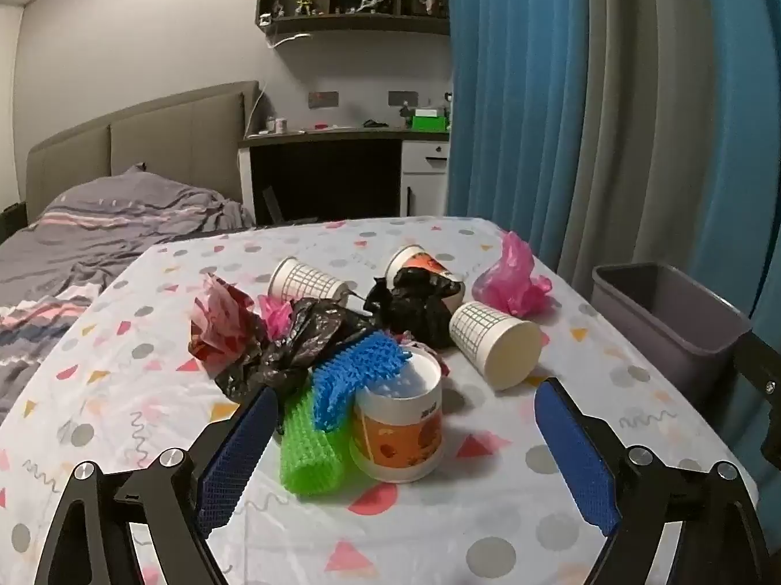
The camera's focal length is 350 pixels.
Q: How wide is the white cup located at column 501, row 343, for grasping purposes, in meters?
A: 0.058 meters
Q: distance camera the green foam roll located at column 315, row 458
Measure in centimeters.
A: 19.3 centimeters
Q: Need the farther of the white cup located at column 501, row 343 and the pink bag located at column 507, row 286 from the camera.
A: The pink bag
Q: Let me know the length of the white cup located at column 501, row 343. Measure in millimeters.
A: 92 millimeters
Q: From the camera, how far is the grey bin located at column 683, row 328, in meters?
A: 0.477 meters
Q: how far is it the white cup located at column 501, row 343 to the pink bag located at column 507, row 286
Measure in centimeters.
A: 12.7 centimeters
